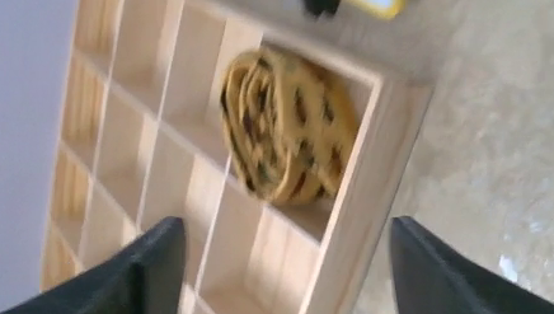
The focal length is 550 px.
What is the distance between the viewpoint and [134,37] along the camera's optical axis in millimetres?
549

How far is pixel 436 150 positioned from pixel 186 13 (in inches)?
9.48

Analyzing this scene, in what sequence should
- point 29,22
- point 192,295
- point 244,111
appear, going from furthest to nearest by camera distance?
point 29,22
point 192,295
point 244,111

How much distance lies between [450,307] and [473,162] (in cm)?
24.2

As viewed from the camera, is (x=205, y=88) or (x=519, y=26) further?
(x=205, y=88)

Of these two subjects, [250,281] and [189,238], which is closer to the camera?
[250,281]

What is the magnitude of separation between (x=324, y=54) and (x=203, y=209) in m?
0.24

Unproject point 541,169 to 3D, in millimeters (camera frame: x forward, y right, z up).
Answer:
(286, 140, -7)

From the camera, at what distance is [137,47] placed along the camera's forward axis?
1.816 ft

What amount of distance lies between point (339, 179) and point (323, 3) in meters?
0.13

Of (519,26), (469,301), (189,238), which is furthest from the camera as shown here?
(189,238)

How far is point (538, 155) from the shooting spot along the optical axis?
11.31 inches

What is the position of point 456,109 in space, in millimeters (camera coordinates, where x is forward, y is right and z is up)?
(322, 106, 28)

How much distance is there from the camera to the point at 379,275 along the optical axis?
14.48 inches

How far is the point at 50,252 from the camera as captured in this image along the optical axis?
0.73 metres

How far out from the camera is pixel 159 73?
552 mm

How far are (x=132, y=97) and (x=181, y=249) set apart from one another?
0.41 m

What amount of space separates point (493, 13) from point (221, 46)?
25.0 centimetres

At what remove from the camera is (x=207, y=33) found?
477 mm

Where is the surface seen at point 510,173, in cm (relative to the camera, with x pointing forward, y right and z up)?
(29.9, 12.8, -0.9)

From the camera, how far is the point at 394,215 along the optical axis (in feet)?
1.18

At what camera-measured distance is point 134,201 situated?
56.0 cm
